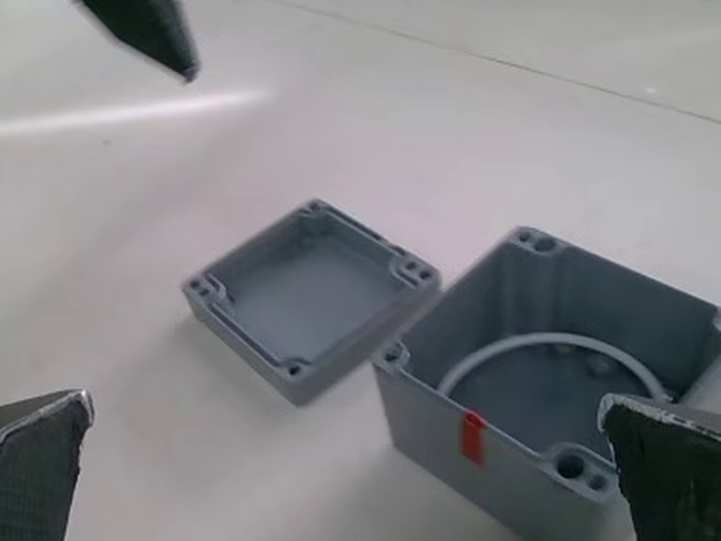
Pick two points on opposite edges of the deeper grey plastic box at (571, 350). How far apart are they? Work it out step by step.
Physical span ≈ 7.9 cm
Edges: (468, 496), (628, 270)
Apparent span = √((628 − 468)² + (496 − 270)²) = 277 px
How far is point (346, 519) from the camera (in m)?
0.229
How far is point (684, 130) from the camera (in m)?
0.308
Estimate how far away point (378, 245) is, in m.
0.289
